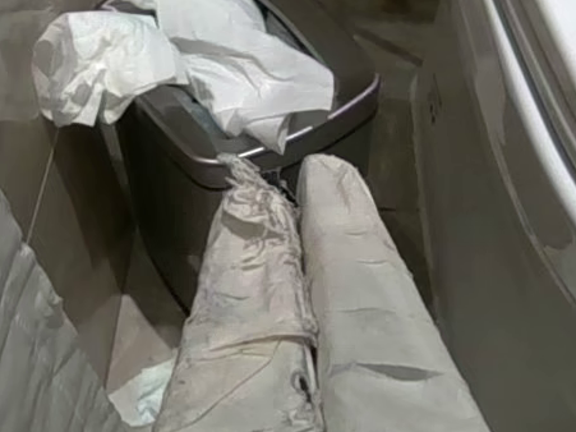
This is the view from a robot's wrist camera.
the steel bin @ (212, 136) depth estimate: 24 in
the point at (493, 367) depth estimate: 28 in
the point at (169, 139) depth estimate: 24 in
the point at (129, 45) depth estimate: 26 in
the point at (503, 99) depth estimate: 20 in
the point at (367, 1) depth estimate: 46 in
